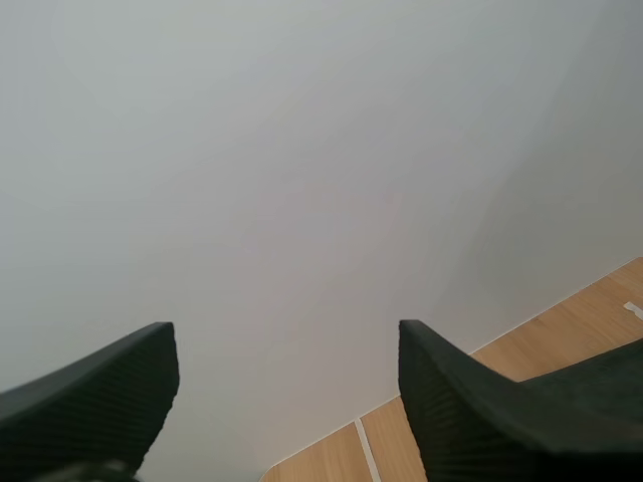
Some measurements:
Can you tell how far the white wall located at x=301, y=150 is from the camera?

42.1cm

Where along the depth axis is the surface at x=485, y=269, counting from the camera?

55.9cm

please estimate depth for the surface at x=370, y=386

63.0cm

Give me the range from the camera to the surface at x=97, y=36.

33.5cm

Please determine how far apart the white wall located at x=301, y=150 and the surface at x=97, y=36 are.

20.8cm

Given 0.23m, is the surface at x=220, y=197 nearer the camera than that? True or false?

False

